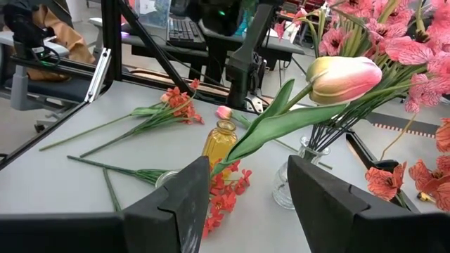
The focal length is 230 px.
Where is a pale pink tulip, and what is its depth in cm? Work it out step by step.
Pixel: (344, 79)
Opposite edges: (343, 57), (343, 102)
Apparent size = 102 - 57 = 45 px
True size ≈ 3.0 cm
Depth = focal length * true size / apparent size = 230 * 3.0 / 45 = 15.3 cm
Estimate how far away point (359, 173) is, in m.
0.565
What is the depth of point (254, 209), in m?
0.397
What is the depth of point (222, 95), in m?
0.724
